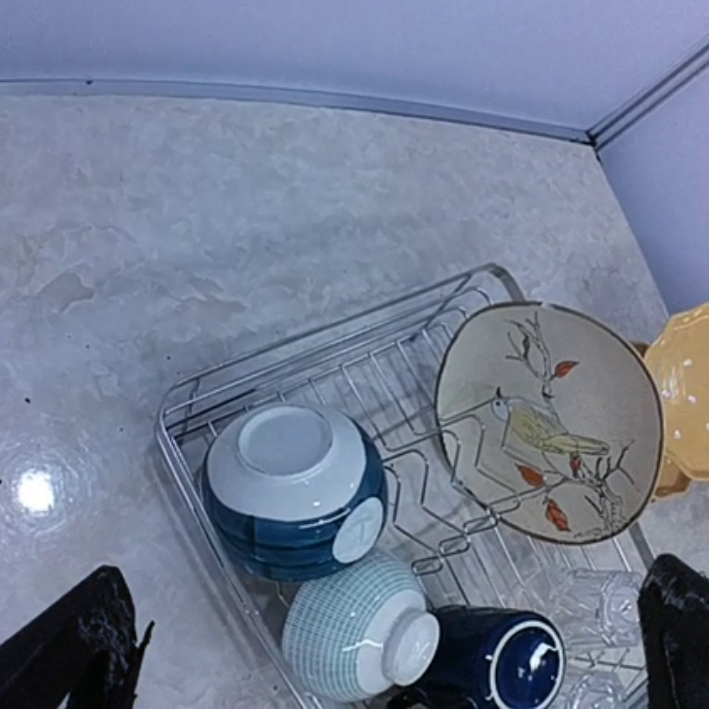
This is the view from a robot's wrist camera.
right shift needed to reach the cream plate near <546, 399>? Yes or no?
Answer:
Yes.
How far forward along the tool axis does the cream plate near <546, 399> sit relative to the gripper's fingertips? (in metres)
Answer:
0.296 meters.
Looking at this photo, what's the depth of the dish rack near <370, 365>? (in metres)
Answer:
0.508 meters.
